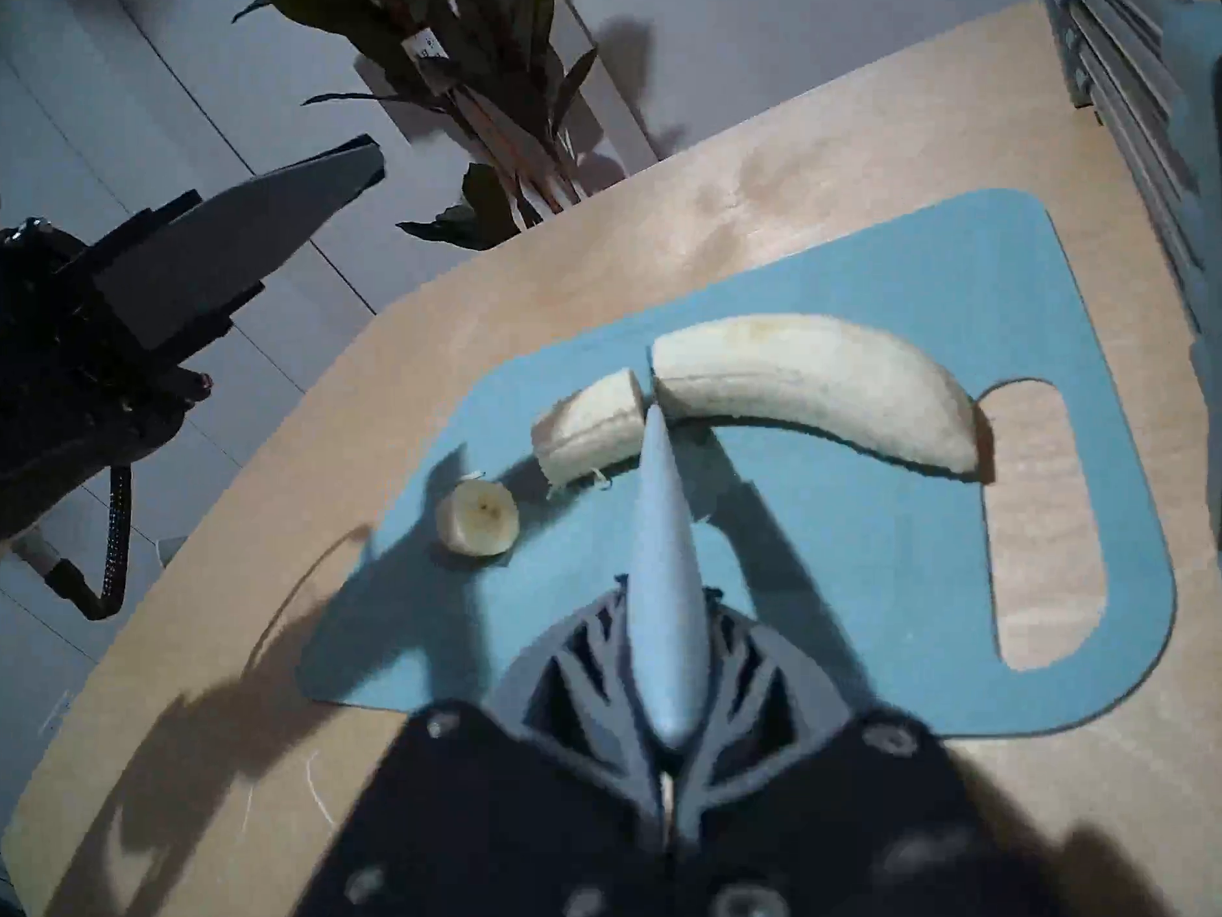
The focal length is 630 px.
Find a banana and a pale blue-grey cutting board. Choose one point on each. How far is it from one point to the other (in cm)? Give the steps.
Banana: pixel (833, 375), depth ≈ 15.6 cm
Pale blue-grey cutting board: pixel (851, 550), depth ≈ 14.4 cm
Gap across the image ≈ 4.1 cm
Depth gap = 15.6 - 14.4 = 1.2 cm
Distance = √(gap across the image² + depth gap²) = √(4.1² + 1.2²) = 4.3 cm
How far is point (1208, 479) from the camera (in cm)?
10.1
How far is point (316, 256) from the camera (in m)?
2.16
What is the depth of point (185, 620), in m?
0.35
